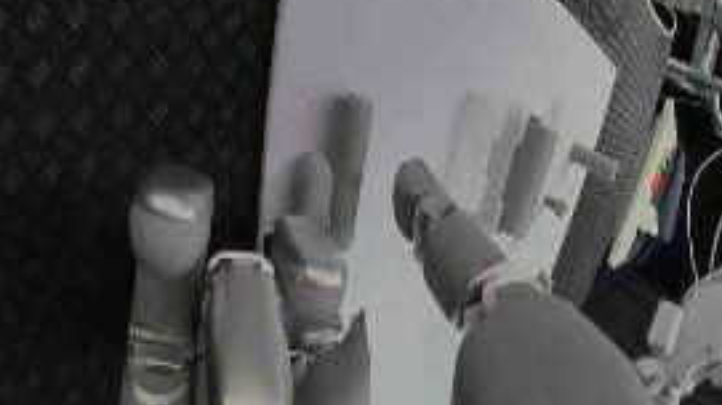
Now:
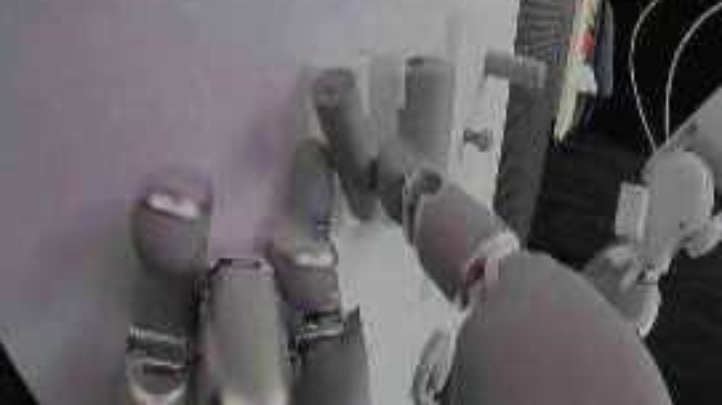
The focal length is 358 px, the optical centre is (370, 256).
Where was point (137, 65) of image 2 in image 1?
[397, 34]
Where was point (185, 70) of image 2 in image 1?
[416, 53]
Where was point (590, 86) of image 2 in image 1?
[651, 227]
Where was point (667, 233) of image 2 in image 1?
[694, 354]
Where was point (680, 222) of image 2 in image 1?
[707, 346]
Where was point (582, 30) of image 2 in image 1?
[653, 170]
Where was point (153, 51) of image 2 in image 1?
[406, 32]
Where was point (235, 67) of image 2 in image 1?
[438, 68]
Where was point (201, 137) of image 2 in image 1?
[410, 97]
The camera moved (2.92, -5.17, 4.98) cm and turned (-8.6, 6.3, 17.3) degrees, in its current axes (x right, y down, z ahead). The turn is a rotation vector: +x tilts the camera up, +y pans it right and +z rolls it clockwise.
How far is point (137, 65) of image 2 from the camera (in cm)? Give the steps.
In image 1: (397, 34)
Lens distortion: too large to triangulate
Depth by eye ≈ 7.2 cm
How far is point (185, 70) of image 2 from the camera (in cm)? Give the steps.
In image 1: (416, 53)
Lens distortion: too large to triangulate
Depth by eye ≈ 8.3 cm
